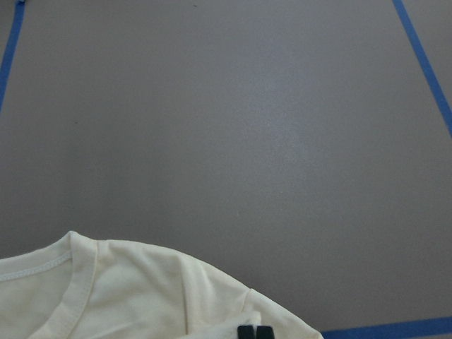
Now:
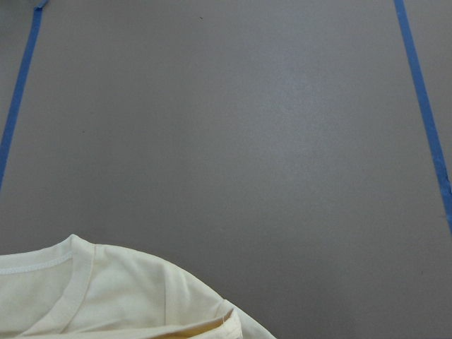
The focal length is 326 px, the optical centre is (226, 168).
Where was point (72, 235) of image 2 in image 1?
[70, 232]
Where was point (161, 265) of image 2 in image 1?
[176, 257]
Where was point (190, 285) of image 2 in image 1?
[211, 276]
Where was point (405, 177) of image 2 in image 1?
[423, 148]
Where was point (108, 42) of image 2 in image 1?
[98, 33]
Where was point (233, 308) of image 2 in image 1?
[260, 297]
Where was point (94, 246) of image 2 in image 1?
[97, 242]
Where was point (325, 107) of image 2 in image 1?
[333, 85]
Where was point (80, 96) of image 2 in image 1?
[70, 86]
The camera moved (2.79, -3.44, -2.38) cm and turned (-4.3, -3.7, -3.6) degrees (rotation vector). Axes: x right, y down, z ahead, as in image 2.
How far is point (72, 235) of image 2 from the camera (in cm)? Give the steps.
Match in image 1: (70, 232)
Lens distortion: small
Corrected for the turn = (70, 232) rotated by (4.3, 3.7, 3.6) degrees = (94, 197)
Parallax in y = 197 − 235 = -38 px
Pixels from centre = 197 − 168 = 29 px
Depth = (focal length × move down − pixels from centre × move ahead) / parallax = (326 × (-3.44) − 29 × (-2.38)) / (-38) = (-1121.44 − (-69.02)) / (-38) = -1052.42 / (-38) = 27.7 cm
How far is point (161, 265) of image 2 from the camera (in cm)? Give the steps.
Match in image 1: (176, 257)
Lens distortion: small
Corrected for the turn = (176, 257) rotated by (4.3, 3.7, 3.6) degrees = (193, 228)
Parallax in y = 228 − 265 = -37 px
Pixels from centre = 228 − 168 = 60 px
Depth = (focal length × move down − pixels from centre × move ahead) / parallax = (326 × (-3.44) − 60 × (-2.38)) / (-37) = (-1121.44 − (-142.8)) / (-37) = -978.64 / (-37) = 26.4 cm
